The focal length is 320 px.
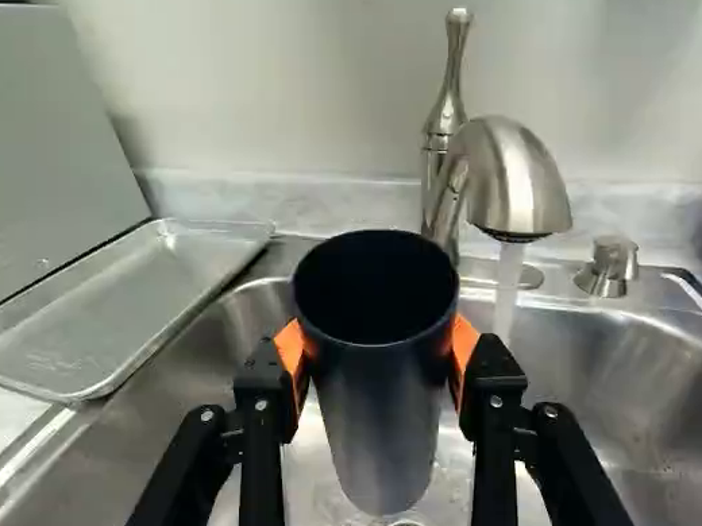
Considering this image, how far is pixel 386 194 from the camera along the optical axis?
466mm

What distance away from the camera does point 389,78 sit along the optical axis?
411 millimetres

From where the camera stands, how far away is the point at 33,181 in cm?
40.7

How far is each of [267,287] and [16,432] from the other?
0.25 metres

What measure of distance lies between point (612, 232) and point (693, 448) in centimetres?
25.1

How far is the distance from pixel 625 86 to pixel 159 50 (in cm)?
61.0

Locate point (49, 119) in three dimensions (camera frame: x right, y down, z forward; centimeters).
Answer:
(-36.9, -17.7, 41.7)

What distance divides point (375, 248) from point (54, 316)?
43.5 centimetres

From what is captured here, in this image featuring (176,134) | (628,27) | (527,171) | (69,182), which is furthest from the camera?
(176,134)

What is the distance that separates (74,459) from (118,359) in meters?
0.09

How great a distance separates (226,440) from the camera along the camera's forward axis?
0.388 ft

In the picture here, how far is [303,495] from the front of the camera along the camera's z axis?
0.40 m

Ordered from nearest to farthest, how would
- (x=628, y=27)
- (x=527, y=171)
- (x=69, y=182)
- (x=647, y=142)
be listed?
(x=527, y=171), (x=628, y=27), (x=647, y=142), (x=69, y=182)

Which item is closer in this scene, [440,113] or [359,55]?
[440,113]

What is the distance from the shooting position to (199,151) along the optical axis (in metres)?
0.55

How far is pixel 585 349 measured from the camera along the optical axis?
1.120ft

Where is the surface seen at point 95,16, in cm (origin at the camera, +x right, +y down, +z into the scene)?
(-36.4, -35.2, 47.8)

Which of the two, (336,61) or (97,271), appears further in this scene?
(97,271)

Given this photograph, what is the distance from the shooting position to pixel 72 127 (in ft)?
1.45

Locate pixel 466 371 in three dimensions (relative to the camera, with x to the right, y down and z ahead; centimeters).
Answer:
(4.8, 4.6, 13.1)

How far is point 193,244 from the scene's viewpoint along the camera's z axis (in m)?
0.53

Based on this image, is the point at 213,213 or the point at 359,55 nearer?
the point at 359,55

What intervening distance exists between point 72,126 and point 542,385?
0.68 metres
